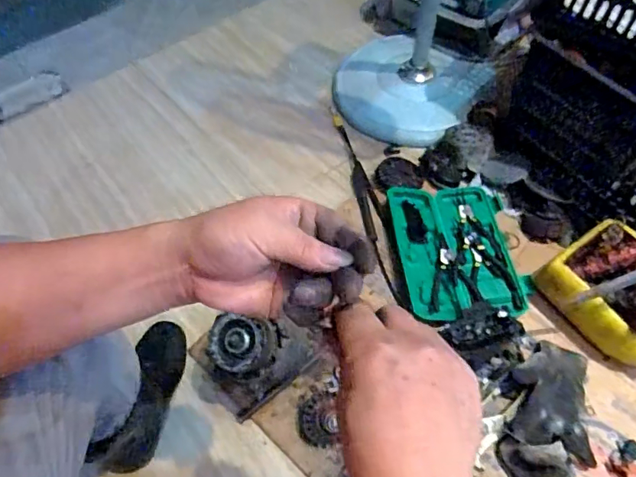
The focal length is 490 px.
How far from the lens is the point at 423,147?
1153 mm

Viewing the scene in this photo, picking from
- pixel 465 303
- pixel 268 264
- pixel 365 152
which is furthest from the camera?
pixel 365 152

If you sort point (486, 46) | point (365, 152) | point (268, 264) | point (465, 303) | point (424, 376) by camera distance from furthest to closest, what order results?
point (486, 46) → point (365, 152) → point (465, 303) → point (268, 264) → point (424, 376)

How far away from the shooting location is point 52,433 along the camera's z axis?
40.7 centimetres

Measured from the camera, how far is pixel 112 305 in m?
0.33

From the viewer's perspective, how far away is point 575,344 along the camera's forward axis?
866 millimetres

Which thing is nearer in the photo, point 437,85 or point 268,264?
point 268,264

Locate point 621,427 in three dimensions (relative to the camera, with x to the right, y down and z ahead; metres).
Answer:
(0.473, 0.295, 0.791)

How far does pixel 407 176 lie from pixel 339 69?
37.5 centimetres

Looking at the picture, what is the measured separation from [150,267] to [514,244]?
0.83 metres

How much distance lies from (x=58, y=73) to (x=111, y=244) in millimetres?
1224

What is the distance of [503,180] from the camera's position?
107.9 centimetres

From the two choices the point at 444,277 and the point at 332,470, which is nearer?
the point at 332,470

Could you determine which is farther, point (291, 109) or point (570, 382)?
point (291, 109)

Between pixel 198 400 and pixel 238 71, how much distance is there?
2.847 ft

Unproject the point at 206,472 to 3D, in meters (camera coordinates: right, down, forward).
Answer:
(-0.176, 0.366, 0.756)

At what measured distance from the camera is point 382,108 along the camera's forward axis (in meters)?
1.21

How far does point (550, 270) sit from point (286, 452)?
53.5cm

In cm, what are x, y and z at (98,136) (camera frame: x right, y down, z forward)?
(-54.7, -25.5, 119.0)

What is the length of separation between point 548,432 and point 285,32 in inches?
44.54

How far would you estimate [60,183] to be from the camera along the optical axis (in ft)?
3.82

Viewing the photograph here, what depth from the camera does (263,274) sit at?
12.45 inches

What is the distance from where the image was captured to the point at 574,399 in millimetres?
784
